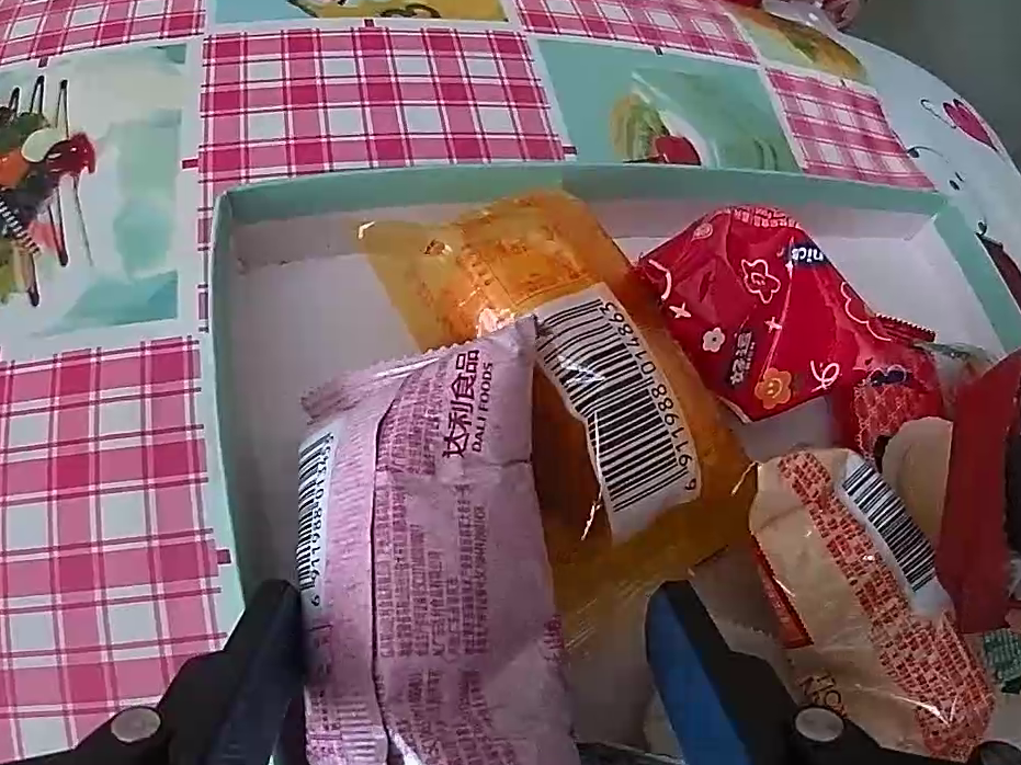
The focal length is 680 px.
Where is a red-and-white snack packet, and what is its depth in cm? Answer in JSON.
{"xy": [769, 323], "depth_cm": 15.6}
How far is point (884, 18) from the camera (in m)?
0.675
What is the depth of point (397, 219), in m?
0.178
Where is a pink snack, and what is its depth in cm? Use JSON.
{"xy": [433, 704], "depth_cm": 9.8}
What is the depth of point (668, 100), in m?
0.247
